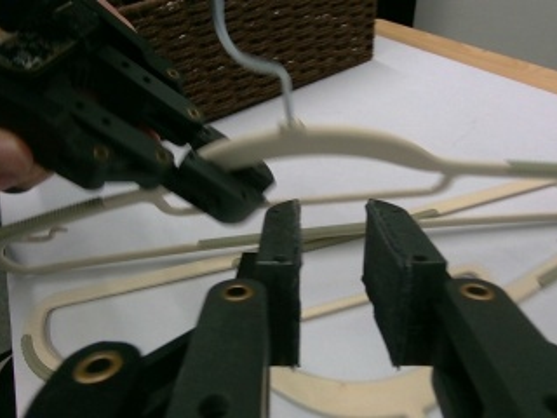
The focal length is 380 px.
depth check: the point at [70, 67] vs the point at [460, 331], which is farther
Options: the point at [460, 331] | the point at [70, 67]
the point at [70, 67]
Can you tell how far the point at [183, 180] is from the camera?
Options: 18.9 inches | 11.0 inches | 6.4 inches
6.4 inches
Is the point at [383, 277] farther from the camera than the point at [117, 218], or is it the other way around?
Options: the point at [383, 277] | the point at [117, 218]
the point at [117, 218]
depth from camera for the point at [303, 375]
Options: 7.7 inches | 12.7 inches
7.7 inches
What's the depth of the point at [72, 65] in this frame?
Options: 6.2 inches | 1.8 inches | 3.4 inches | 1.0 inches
6.2 inches
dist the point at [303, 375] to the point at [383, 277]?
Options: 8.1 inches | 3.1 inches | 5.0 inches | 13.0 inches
5.0 inches
